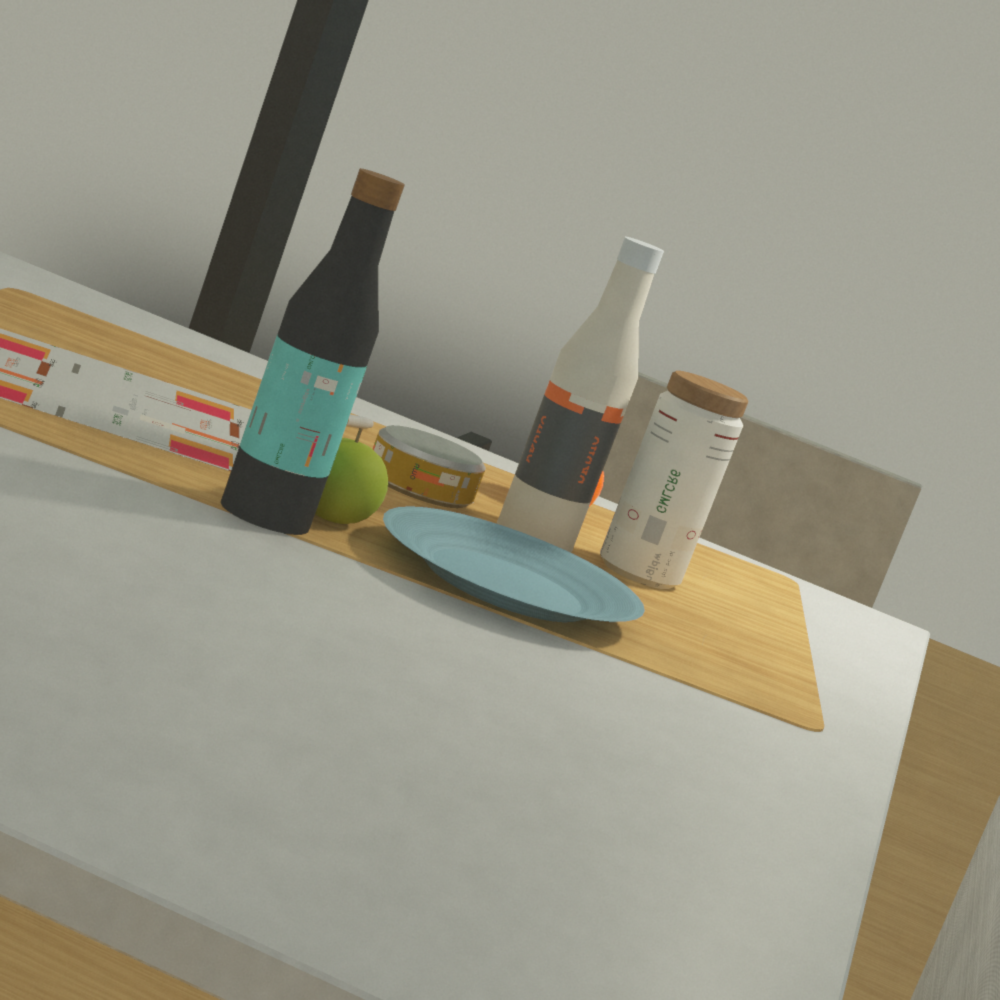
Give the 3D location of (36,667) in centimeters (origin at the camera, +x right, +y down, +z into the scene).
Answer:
(-21.6, 7.8, 101.1)

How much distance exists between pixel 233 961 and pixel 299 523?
0.58m

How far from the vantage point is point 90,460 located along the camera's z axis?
4.550 ft

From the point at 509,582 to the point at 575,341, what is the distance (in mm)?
217

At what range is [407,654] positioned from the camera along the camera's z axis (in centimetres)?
123.2

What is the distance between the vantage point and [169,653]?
3.588 feet

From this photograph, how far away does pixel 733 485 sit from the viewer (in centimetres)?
487.6

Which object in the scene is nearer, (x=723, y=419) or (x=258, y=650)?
(x=258, y=650)

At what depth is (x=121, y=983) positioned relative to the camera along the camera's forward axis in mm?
2545

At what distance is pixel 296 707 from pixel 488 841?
137 mm

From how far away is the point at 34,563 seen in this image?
1.15 metres

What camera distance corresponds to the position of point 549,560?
1.51 m

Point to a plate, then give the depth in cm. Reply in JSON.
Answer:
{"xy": [512, 567], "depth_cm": 148.4}

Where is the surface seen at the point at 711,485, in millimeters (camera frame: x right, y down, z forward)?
(154, -11, 1577)

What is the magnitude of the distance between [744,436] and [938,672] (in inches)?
44.55

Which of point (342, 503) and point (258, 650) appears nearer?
point (258, 650)

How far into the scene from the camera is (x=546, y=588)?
146.2 centimetres

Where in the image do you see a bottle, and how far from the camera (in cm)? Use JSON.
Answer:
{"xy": [314, 371], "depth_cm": 134.9}

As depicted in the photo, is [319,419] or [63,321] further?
[63,321]
